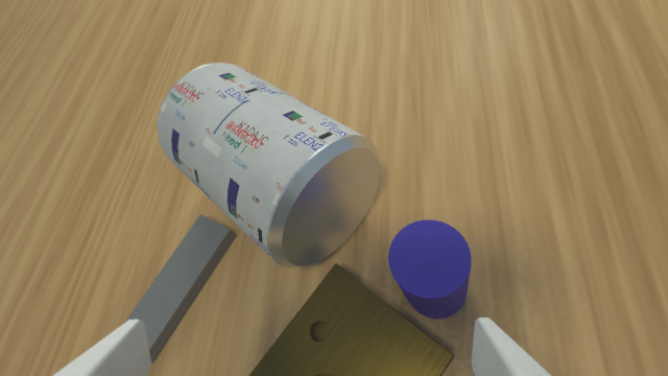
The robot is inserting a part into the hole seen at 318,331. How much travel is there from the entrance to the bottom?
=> 0.3 inches.
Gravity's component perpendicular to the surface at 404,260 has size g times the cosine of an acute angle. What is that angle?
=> 0°.
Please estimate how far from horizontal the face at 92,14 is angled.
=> 0°.
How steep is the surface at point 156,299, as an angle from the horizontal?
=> 0°.
